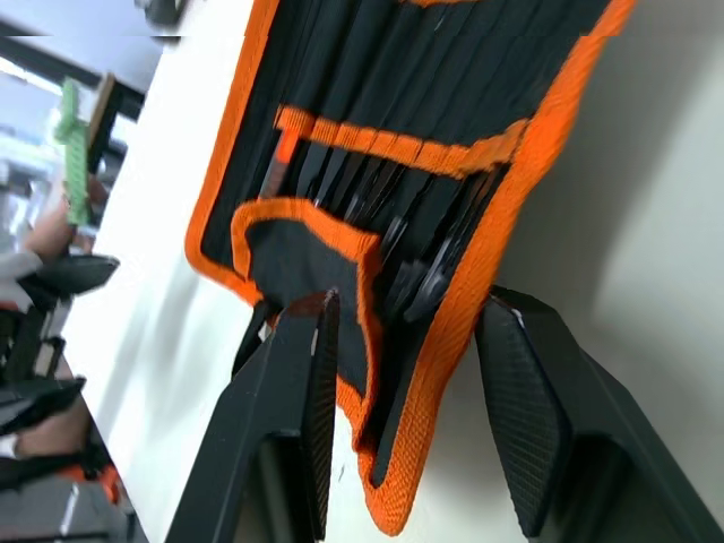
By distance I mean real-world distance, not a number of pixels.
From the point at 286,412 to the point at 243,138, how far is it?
6.32 inches

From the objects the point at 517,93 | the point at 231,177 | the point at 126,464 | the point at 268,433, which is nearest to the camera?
the point at 268,433

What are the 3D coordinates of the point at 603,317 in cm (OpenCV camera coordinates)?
(5.5, 1.1, 10.0)

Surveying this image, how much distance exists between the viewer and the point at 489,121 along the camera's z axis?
0.108 m

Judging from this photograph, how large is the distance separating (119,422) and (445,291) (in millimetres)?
356

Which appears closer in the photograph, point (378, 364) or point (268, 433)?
point (268, 433)

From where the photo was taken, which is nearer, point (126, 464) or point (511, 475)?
point (511, 475)

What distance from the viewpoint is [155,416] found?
31.1 centimetres

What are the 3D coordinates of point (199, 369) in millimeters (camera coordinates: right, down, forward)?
(-100, 63, 280)

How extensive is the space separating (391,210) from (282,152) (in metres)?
0.076

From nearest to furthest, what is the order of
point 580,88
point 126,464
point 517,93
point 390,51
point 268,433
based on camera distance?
1. point 268,433
2. point 580,88
3. point 517,93
4. point 390,51
5. point 126,464

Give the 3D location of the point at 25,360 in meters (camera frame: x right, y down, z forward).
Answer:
(-0.196, 0.054, 0.262)

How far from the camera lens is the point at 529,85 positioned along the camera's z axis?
0.325ft

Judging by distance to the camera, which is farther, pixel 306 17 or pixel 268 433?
pixel 306 17

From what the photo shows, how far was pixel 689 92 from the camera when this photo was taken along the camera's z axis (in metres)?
0.100

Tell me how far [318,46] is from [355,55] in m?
0.019

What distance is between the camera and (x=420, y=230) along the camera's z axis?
119 mm

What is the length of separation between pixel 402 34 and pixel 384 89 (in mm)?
18

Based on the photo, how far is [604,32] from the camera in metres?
0.082

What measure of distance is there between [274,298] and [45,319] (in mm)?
178

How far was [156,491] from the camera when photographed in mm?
276

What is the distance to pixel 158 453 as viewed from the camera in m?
0.291

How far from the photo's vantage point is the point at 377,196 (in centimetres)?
13.8
